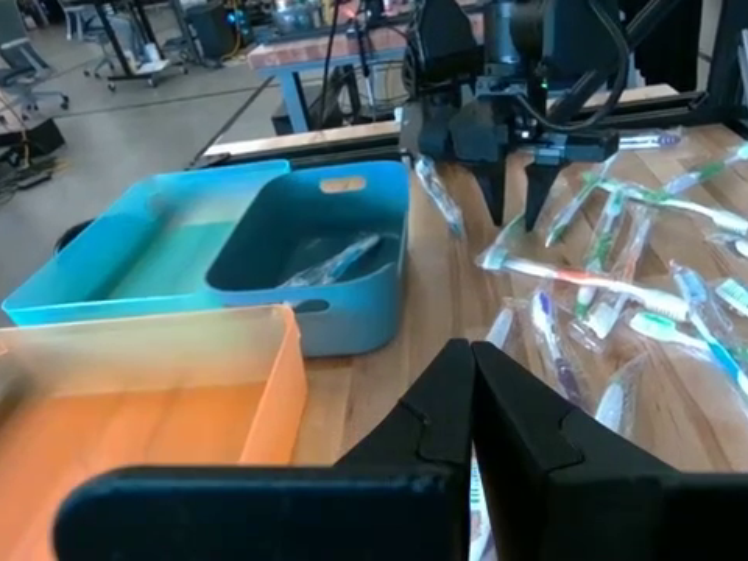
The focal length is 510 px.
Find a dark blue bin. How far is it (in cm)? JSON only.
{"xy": [324, 204], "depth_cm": 52.2}
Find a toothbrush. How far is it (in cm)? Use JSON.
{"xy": [689, 281], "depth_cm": 39.6}
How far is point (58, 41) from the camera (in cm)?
560.3
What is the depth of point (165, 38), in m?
5.66
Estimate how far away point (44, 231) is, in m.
2.83
